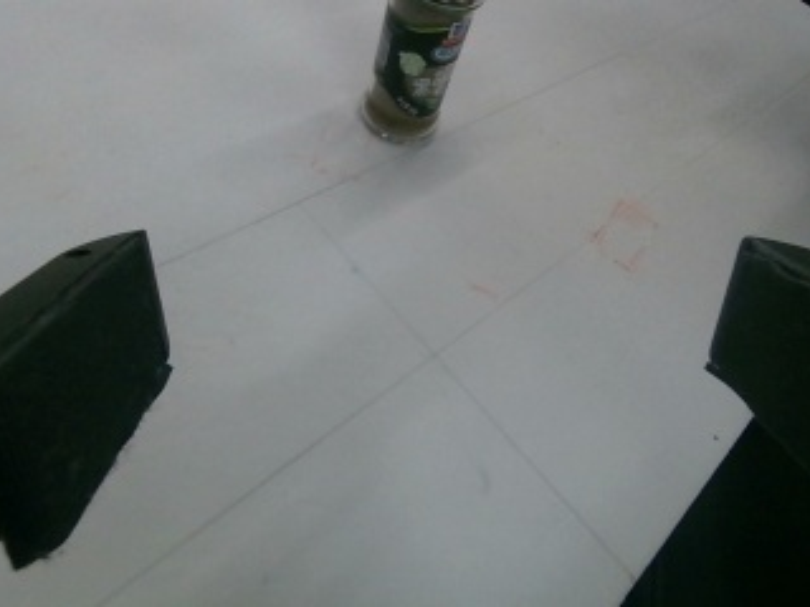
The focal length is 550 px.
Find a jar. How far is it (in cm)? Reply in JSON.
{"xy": [426, 26], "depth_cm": 22.6}
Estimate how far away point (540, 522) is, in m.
0.20
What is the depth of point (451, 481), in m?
0.20
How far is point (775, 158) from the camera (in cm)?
35.9
